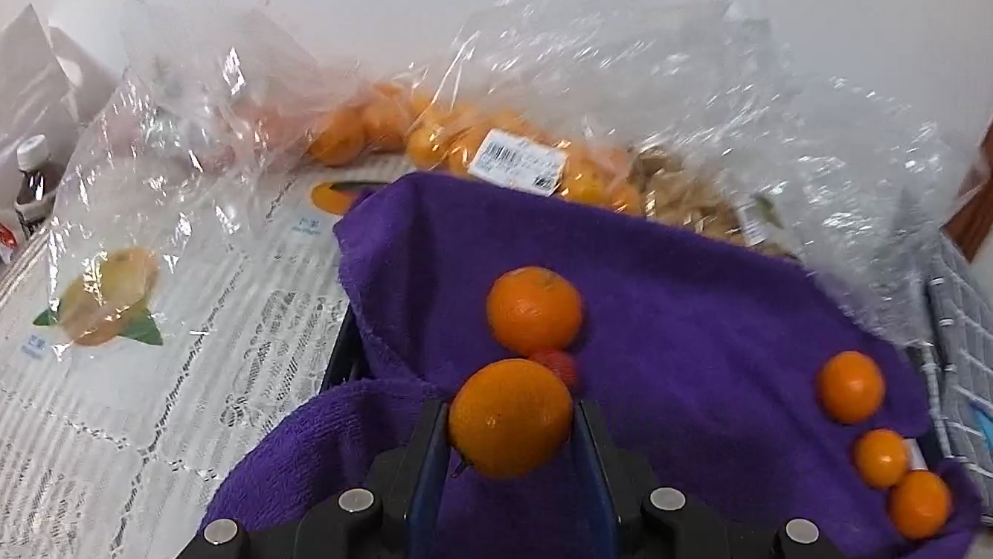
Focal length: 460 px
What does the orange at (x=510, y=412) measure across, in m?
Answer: 0.033 m
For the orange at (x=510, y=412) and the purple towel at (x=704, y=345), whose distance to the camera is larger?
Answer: the purple towel
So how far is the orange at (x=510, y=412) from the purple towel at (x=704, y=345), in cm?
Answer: 16.2 cm
